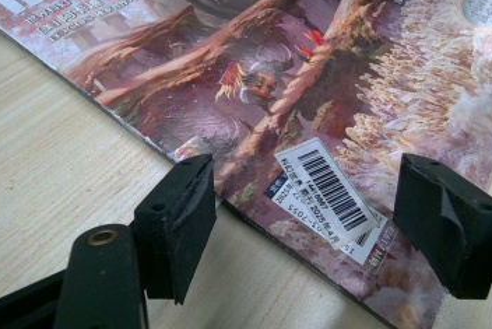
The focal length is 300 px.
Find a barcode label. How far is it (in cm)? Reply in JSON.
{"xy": [345, 219], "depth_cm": 11.0}
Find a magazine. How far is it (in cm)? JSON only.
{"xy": [304, 84], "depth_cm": 13.5}
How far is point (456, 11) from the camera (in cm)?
17.3
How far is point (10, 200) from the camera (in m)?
0.104
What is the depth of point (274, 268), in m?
0.100
